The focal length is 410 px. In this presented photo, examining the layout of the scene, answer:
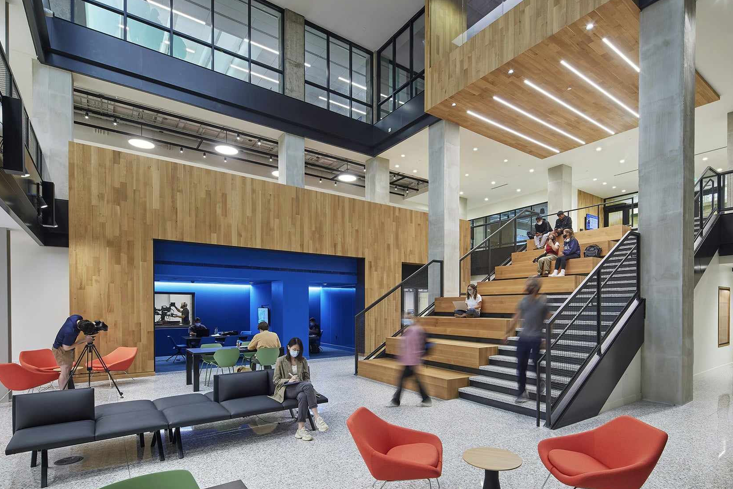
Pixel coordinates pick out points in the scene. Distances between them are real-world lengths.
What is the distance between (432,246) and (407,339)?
535 centimetres

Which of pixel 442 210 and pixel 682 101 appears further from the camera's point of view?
pixel 442 210

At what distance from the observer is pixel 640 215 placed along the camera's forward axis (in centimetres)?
698

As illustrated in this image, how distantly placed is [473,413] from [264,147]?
11.3m

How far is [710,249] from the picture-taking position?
8250 mm

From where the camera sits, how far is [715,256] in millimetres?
8545

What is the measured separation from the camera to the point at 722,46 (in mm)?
8349

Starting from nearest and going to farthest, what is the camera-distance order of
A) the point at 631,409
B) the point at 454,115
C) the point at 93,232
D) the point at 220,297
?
the point at 631,409 < the point at 93,232 < the point at 454,115 < the point at 220,297

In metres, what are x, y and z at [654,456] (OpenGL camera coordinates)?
(2.08, -1.53, -3.00)

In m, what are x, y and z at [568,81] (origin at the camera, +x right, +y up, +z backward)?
(4.43, 3.57, -9.04)

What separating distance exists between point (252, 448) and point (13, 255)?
7.40m

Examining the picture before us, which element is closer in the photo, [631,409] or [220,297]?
[631,409]

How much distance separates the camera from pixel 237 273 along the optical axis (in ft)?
36.7

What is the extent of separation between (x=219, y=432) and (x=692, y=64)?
30.1 feet

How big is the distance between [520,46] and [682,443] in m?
7.04

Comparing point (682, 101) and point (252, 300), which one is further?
point (252, 300)

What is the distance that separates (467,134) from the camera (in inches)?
479

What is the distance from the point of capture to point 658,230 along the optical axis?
6662 mm

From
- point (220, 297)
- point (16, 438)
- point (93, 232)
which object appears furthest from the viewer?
point (220, 297)

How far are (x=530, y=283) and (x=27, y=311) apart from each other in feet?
32.5

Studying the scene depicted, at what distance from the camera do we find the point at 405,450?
3.72 m

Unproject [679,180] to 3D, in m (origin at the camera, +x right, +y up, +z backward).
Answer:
(4.87, 1.00, -6.45)

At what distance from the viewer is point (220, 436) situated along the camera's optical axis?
5129 mm
